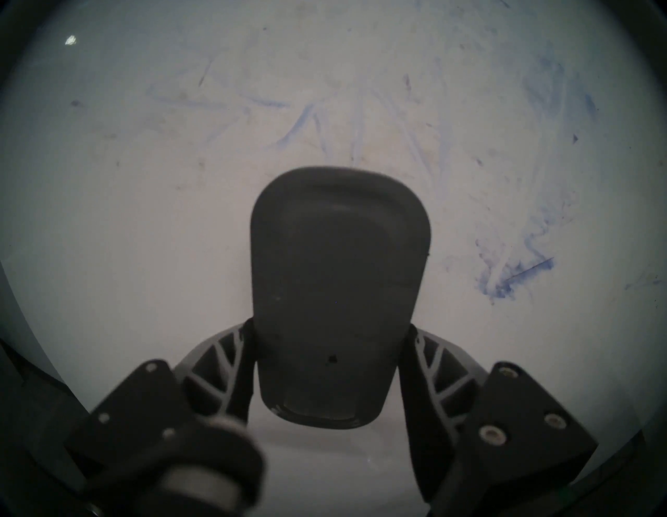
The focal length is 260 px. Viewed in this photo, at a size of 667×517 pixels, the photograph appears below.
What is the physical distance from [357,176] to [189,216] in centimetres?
8.4

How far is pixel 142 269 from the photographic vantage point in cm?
13.2

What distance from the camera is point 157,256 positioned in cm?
12.7

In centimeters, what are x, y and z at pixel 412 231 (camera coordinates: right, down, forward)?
(2.7, -0.9, 8.3)

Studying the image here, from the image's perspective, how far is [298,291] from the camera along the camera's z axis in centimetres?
9.1

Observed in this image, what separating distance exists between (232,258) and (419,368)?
98mm

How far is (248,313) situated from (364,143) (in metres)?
0.108

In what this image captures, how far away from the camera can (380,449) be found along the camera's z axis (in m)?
0.229

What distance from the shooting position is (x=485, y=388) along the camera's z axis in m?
0.063

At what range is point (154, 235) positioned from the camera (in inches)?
4.77

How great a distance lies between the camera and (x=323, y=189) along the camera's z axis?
0.079 m

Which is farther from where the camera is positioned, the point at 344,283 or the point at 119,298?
the point at 119,298

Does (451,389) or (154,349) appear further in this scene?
(154,349)

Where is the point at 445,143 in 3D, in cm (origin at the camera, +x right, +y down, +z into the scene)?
(4.5, -4.5, 9.5)

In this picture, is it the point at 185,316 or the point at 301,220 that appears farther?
the point at 185,316

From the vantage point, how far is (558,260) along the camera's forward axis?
0.118m

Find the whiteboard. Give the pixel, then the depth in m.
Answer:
(144,216), 0.116 m

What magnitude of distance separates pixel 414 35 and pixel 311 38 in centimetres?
3.7
